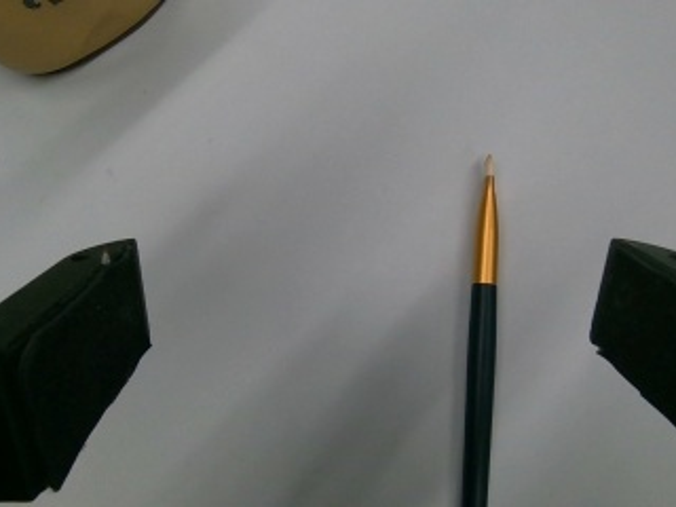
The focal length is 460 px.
Estimate the camera's range to the thin brush located at (480, 349). I need it in metres. Number only. 0.135
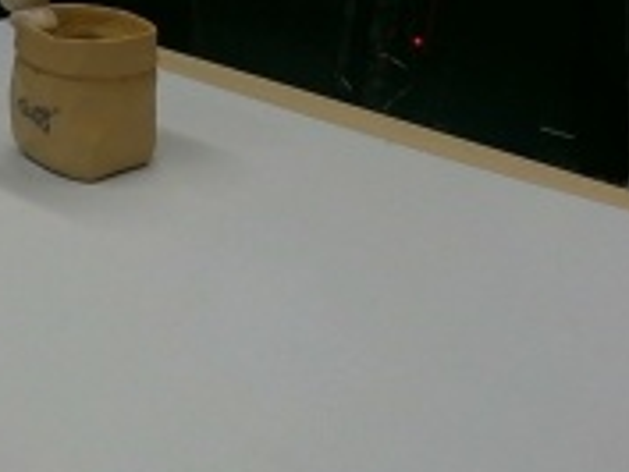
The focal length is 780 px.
Estimate the camera's range to the cup located at (79, 90). I need it in metres. Number only. 0.389
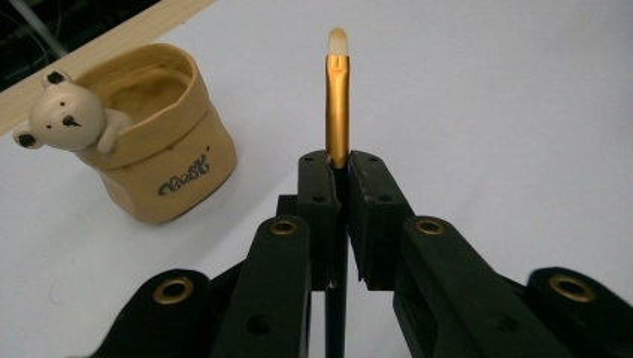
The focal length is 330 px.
Estimate the camera's range to the spot at pixel (130, 155). I need it in metres. Number only. 0.158
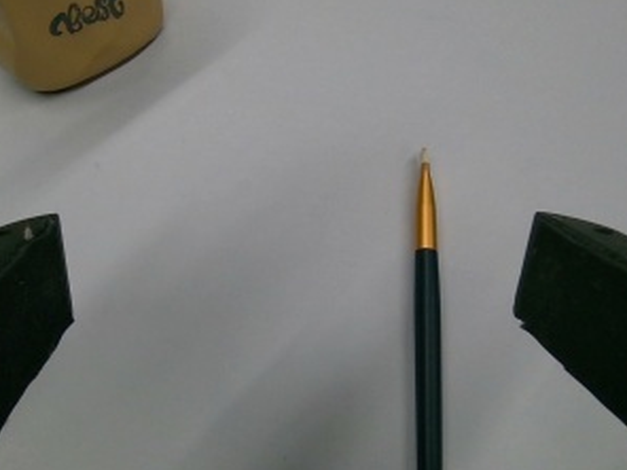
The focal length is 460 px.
Estimate the camera's range to the tan cup located at (66, 24). I need it in metres. Number only. 0.171
